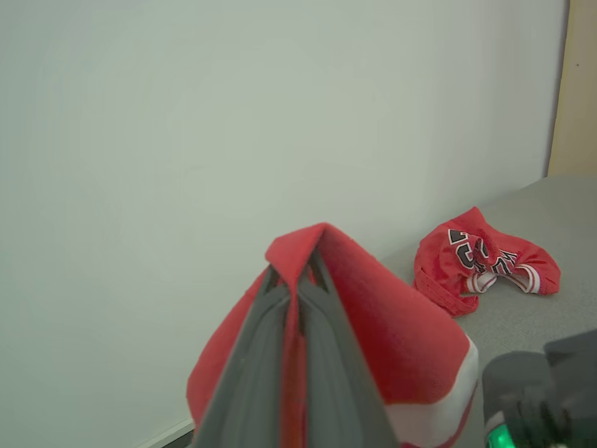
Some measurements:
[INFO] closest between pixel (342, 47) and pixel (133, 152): Pixel (133, 152)
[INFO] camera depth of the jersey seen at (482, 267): 500 mm
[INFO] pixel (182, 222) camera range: 562 mm
